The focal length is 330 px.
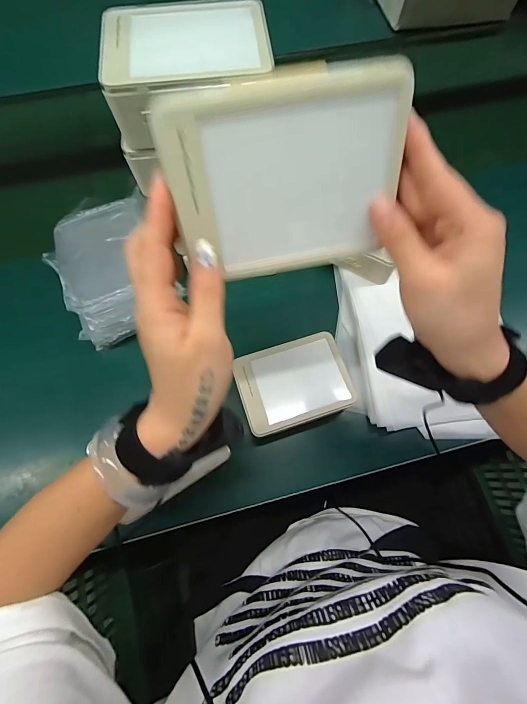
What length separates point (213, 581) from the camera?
1.661 feet

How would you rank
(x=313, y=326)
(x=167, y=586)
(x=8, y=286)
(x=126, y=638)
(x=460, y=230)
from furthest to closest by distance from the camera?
(x=8, y=286) > (x=167, y=586) > (x=126, y=638) > (x=313, y=326) > (x=460, y=230)

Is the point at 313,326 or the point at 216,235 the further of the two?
the point at 313,326

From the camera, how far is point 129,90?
260 mm

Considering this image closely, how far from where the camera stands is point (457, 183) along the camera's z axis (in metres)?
0.188

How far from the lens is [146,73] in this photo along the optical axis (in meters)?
0.268

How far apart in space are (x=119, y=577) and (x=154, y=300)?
0.705m

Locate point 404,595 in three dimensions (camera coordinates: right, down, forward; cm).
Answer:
(10.6, 18.2, 24.7)

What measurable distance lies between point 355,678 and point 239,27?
495mm

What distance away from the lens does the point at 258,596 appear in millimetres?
344

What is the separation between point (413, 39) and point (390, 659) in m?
1.113

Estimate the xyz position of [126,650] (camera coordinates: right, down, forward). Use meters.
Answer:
(-0.258, 0.561, 0.619)

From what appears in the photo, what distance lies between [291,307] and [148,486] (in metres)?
0.325

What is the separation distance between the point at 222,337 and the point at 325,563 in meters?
0.322

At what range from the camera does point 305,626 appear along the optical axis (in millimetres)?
242

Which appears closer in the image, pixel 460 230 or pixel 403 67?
pixel 403 67

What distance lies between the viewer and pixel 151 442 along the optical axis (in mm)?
214

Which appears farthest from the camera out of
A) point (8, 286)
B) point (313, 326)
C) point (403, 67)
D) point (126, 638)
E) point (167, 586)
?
point (8, 286)

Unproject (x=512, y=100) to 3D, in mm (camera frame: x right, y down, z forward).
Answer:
(758, -762, 1000)

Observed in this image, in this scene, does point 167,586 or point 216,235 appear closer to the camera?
point 216,235

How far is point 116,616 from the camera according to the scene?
631 mm

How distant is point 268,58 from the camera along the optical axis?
0.273m
